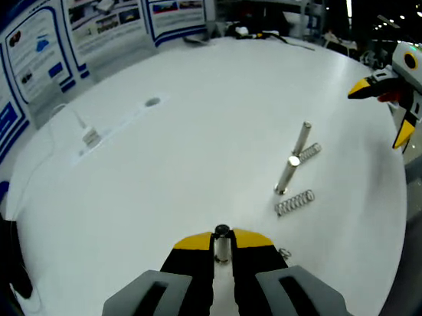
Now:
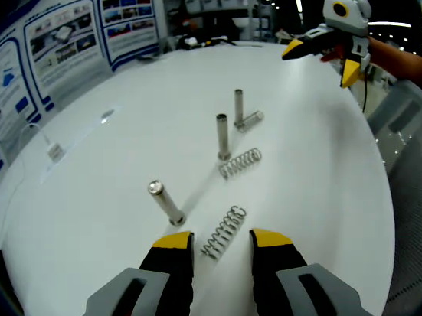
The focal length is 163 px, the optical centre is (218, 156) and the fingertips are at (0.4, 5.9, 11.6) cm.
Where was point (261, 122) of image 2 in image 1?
[317, 154]
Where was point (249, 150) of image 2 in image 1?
[304, 191]
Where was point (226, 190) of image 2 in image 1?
[277, 228]
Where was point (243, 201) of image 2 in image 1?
[286, 237]
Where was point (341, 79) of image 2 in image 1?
[396, 140]
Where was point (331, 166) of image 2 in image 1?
[363, 207]
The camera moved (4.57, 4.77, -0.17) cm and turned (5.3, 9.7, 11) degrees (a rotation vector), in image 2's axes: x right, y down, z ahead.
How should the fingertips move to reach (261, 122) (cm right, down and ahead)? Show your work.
In image 1: (317, 154)
Lens distortion: noticeable, but triangulation still works here
Corrected for the turn = (317, 154) rotated by (-5.3, -9.7, -11) degrees = (282, 154)
Disparity in y = 154 - 122 = 32 px
Pixels from centre = 154 - 156 = -2 px
Depth = (focal length · move down - pixels from centre · move ahead) / disparity = (163 · 4.77 - (-2) · (-0.17)) / 32 = (777.51 - 0.34) / 32 = 777.17 / 32 = 24.3 cm
Right of the camera ≈ 6.7 cm
Down from the camera ≈ -5.3 cm
From the fingertips = (right, down, depth) - fingertips = (6.7, -5.3, 24.3) - (0.4, 5.9, 11.6) = (6.3, -11.2, 12.7) cm
Would closing now pinch that exact spot? no
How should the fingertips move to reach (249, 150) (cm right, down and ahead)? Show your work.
In image 1: (304, 191)
Lens distortion: noticeable, but triangulation still works here
Corrected for the turn = (304, 191) rotated by (-5.3, -9.7, -11) degrees = (279, 190)
Disparity in y = 190 - 150 = 40 px
Pixels from centre = 190 - 156 = 34 px
Depth = (focal length · move down - pixels from centre · move ahead) / disparity = (163 · 4.77 - 34 · (-0.17)) / 40 = (777.51 - (-5.78)) / 40 = 783.29 / 40 = 19.6 cm
Right of the camera = (x - centre x) · depth / focal length = (249 - 218) · 19.6 / 163 = 3.7 cm
Down from the camera = (y - centre y) · depth / focal length = (150 - 156) · 19.6 / 163 = -0.7 cm
From the fingertips = (right, down, depth) - fingertips = (3.7, -0.7, 19.6) - (0.4, 5.9, 11.6) = (3.3, -6.6, 8.0) cm
Would closing now pinch that exact spot? no
